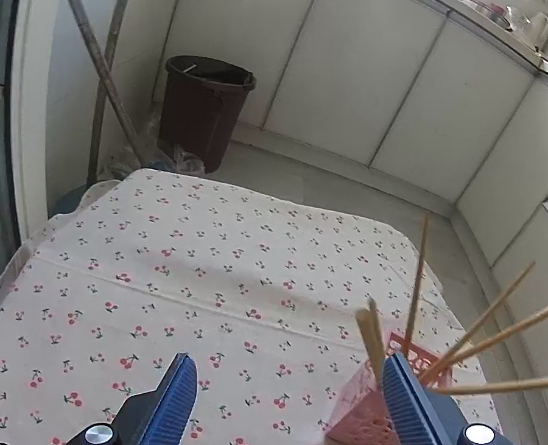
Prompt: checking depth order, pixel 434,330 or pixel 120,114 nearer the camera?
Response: It looks like pixel 434,330 is nearer.

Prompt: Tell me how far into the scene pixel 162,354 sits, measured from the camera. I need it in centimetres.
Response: About 33.5 centimetres.

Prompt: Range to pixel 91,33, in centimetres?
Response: 43.5 centimetres or so.

